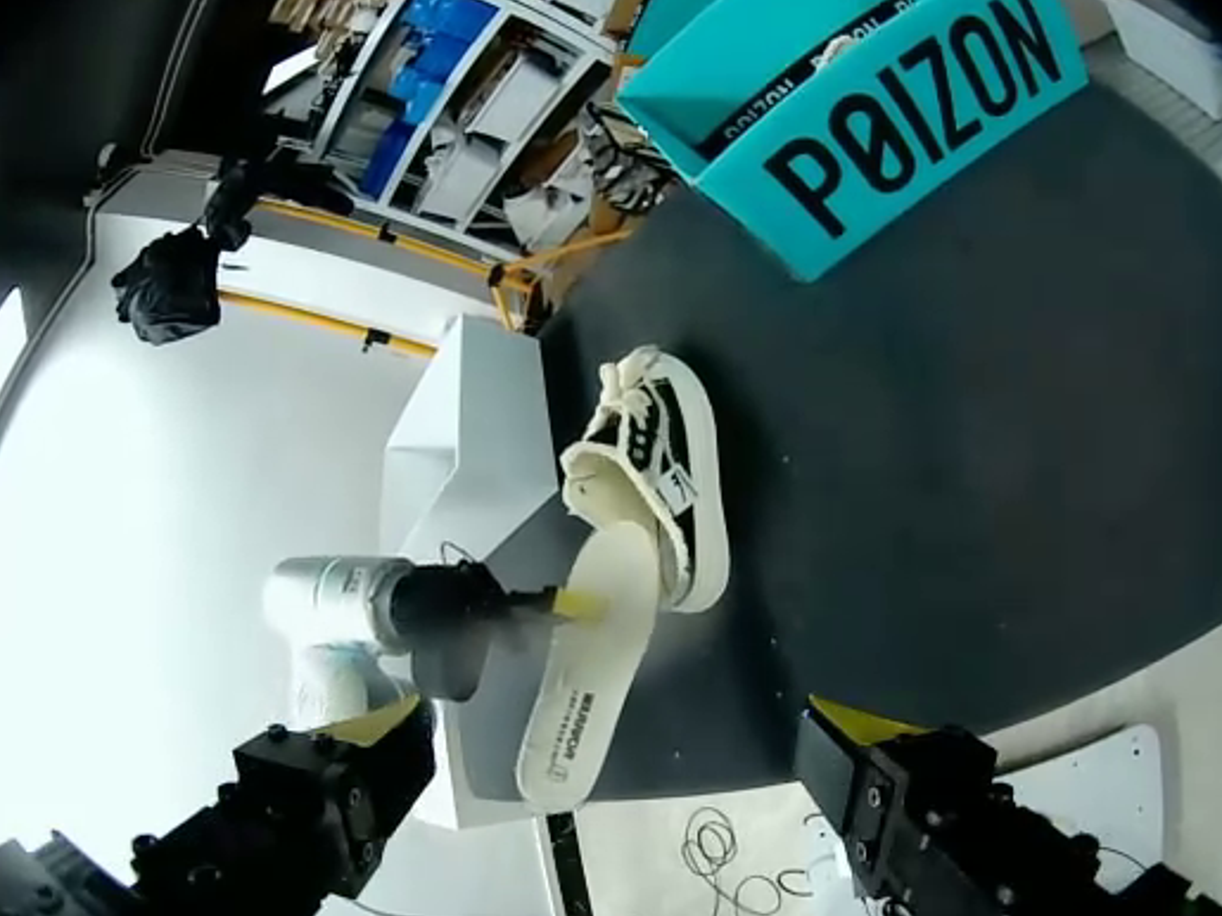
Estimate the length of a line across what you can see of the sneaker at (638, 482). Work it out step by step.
Physical size ≈ 13.7 cm
Edges: (562, 491), (718, 474)
Apparent size = √((718 - 562)² + (491 - 474)²) = 157 px
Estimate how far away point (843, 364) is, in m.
0.351
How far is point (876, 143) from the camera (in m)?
0.246
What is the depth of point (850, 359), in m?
0.347
